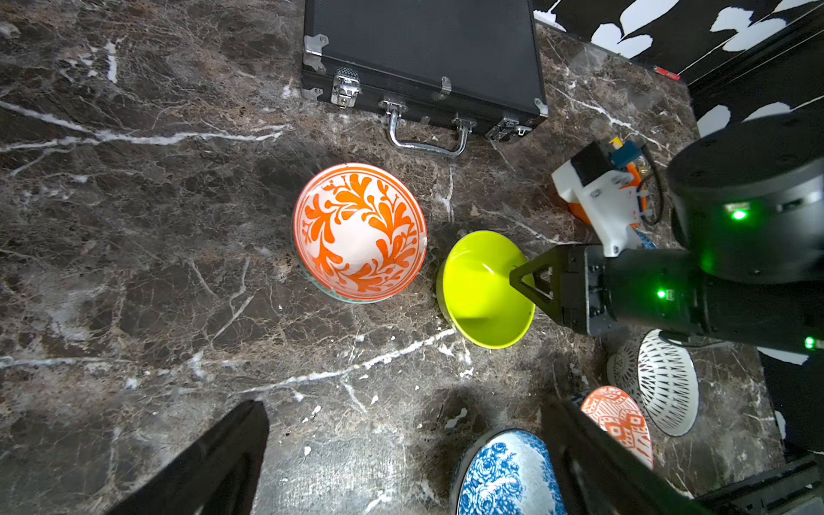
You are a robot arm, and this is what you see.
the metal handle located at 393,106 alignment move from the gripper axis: Left by 1.3 centimetres / up by 7.6 centimetres.
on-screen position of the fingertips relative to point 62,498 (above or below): Above.
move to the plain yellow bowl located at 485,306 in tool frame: Right by 9.2 centimetres / down by 11.5 centimetres / forward by 20.5 centimetres.
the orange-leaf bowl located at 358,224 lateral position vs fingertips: Left by 4.5 centimetres.
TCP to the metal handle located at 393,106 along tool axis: 30.1 centimetres.
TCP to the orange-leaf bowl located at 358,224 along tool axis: 20.4 centimetres.
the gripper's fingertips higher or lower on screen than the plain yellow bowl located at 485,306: Lower.
